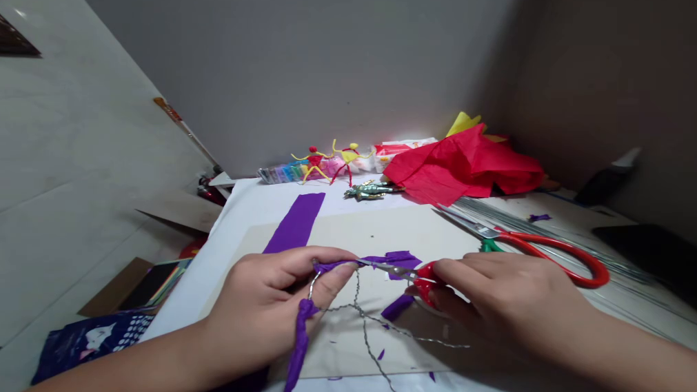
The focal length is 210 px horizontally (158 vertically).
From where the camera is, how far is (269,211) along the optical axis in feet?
1.519

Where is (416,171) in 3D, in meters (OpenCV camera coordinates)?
(0.141, -0.067, 0.457)

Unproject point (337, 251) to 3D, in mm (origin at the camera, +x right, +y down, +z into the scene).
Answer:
(-8, 53, 151)

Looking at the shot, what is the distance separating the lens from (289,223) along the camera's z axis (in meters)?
0.407

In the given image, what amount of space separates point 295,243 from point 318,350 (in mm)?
189

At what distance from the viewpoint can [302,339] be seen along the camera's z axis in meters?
0.102

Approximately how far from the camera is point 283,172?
0.580m

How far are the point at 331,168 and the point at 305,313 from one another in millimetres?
492

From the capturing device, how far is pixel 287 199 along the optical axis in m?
0.502

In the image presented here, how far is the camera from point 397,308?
23.1 centimetres

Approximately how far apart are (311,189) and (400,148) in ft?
0.831

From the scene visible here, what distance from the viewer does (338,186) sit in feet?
1.762

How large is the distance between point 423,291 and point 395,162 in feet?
1.299

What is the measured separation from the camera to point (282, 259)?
13.1cm

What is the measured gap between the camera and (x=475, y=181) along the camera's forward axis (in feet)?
1.390

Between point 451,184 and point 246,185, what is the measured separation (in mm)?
539

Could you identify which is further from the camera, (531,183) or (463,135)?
(463,135)

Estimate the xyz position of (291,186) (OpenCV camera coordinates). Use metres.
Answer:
(-0.153, -0.034, 0.572)

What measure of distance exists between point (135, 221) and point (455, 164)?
1579 mm

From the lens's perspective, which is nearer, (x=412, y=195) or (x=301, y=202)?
(x=412, y=195)
